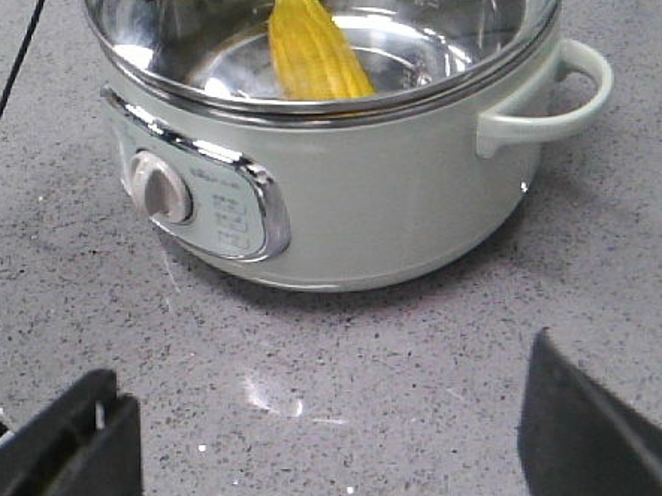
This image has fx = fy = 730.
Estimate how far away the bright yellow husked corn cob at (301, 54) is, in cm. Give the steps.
True size ≈ 4.4 cm
Edge pixels: (275, 69), (340, 33)
Apparent size = √((340 - 275)² + (69 - 33)²) = 74 px
Distance from the camera = focal length · true size / apparent size = 730 · 4.4 / 74 = 43.4 cm
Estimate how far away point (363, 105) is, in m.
0.305
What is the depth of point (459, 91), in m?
0.312
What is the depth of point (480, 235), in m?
0.388
